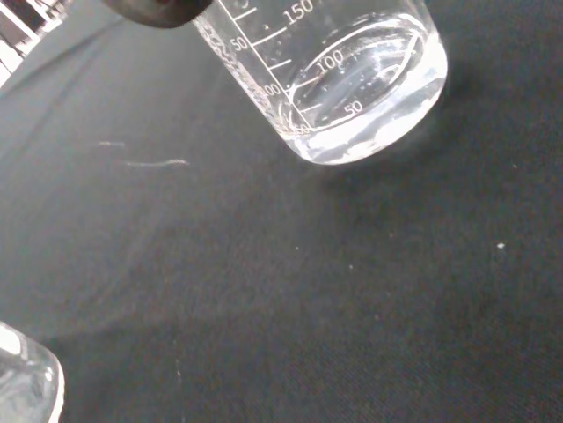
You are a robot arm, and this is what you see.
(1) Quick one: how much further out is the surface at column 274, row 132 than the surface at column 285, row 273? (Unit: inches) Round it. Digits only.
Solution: 2
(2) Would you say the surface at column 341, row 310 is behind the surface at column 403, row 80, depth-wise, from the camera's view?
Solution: no
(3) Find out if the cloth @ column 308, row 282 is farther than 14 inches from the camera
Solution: no
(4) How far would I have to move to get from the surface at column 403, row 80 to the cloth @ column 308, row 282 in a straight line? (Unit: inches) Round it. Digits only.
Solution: 3
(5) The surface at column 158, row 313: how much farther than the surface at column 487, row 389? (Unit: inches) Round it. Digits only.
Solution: 3
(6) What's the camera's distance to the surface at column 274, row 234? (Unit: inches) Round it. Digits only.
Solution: 7
